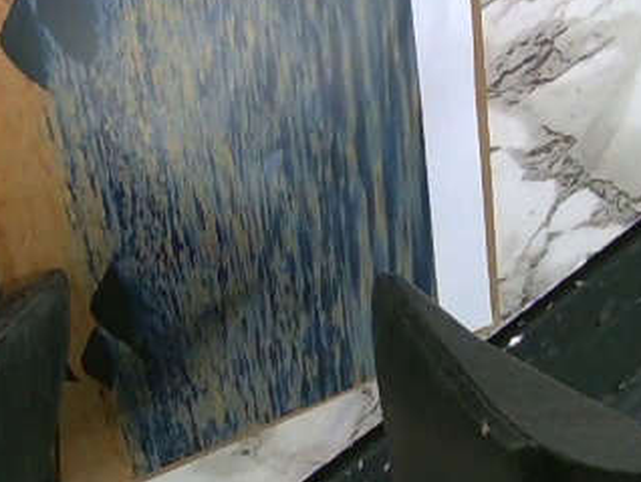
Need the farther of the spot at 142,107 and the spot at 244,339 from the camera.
spot at 244,339
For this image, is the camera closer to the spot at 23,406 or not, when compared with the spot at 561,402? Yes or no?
no
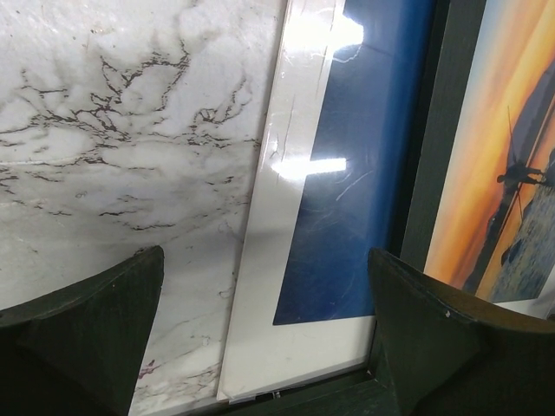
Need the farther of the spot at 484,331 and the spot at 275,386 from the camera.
spot at 275,386
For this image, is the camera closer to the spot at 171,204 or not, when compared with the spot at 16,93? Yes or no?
no
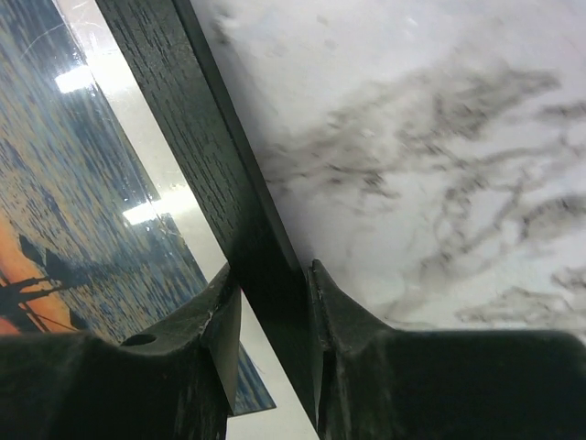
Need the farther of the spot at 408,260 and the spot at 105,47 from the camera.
spot at 408,260
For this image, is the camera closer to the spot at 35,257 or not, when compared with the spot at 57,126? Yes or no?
no
